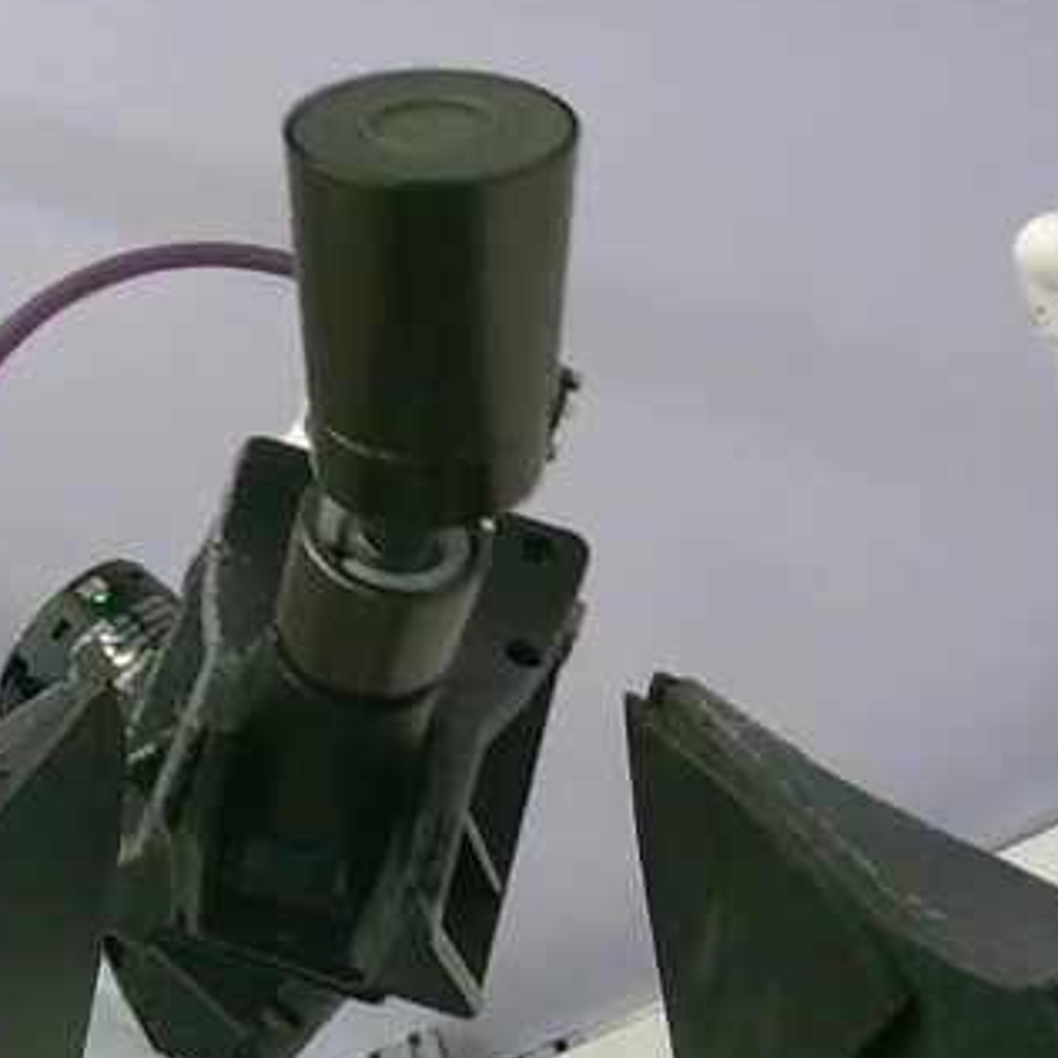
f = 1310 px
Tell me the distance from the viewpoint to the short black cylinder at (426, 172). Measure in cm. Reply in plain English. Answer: Somewhere near 11.6 cm.
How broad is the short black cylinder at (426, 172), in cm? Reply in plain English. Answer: My estimate is 2.6 cm.
